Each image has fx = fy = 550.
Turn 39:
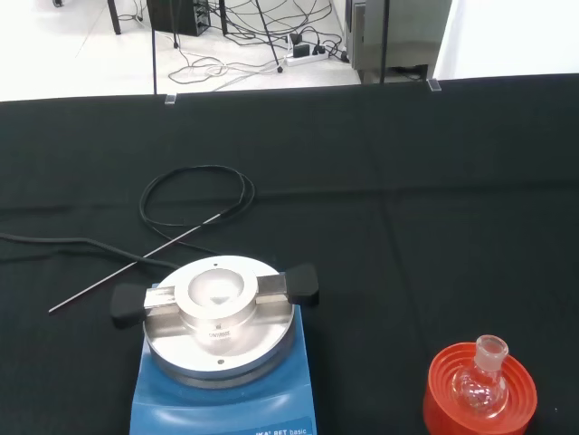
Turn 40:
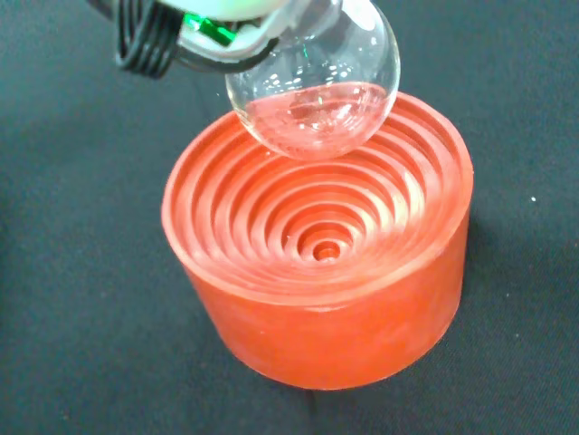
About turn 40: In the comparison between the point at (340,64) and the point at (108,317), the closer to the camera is the point at (340,64).
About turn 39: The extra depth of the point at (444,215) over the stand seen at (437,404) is 26.8cm.
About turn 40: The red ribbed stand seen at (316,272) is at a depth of 17.2cm.
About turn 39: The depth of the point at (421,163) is 86.1cm.
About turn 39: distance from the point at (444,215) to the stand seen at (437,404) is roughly 32.8cm
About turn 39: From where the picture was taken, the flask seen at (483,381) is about 49.7cm away.
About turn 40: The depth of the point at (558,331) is 17.9cm.
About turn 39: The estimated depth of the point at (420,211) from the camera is 77.2cm.
